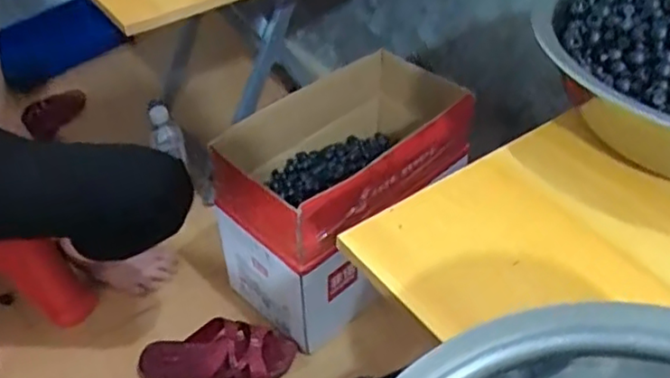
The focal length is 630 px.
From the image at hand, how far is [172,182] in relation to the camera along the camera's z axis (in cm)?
78.7

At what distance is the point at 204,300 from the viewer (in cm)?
113.1

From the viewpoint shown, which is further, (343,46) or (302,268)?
(343,46)

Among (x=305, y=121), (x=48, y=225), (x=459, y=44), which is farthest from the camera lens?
(x=459, y=44)

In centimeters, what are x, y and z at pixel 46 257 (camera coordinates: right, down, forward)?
(-43.5, 10.3, 94.7)

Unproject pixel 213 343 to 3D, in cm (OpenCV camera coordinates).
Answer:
(-18.8, 23.8, 97.2)

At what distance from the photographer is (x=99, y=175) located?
31.11 inches

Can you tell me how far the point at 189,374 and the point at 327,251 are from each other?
295 mm

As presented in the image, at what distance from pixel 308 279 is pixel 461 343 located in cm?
61.6

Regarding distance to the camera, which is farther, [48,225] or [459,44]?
[459,44]

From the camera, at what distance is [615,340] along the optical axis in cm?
29.9

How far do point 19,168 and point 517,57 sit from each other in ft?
2.541

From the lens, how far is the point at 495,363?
0.318m

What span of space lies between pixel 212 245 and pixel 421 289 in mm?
781

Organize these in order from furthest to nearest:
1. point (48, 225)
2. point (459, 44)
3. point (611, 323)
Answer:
point (459, 44), point (48, 225), point (611, 323)

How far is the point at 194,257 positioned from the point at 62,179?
1.326 feet

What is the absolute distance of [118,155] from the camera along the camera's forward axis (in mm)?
784

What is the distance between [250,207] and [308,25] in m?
0.907

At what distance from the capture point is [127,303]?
1068mm

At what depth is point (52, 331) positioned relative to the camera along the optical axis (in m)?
1.016

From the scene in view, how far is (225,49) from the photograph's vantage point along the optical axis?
153.3 cm

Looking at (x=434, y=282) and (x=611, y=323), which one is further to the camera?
(x=434, y=282)

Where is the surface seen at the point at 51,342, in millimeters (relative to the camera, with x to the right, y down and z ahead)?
(-452, 244, 1001)
